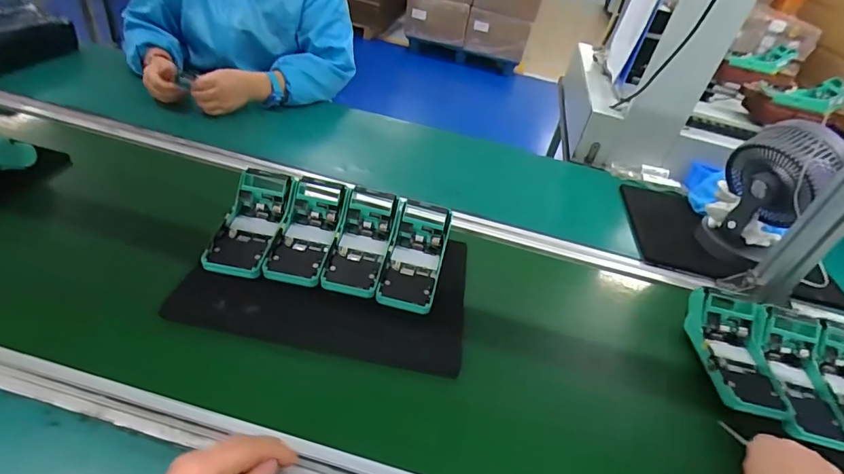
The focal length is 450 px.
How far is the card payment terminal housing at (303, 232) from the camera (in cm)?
65.4
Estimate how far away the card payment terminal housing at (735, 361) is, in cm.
59.5
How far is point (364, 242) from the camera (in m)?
0.629
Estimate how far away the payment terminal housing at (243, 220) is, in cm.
63.1
